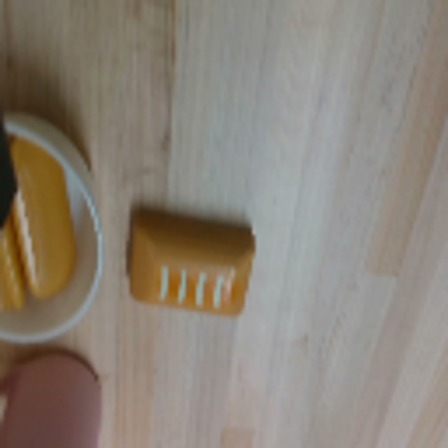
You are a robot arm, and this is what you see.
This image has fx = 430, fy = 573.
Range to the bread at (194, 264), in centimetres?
32.4 cm.

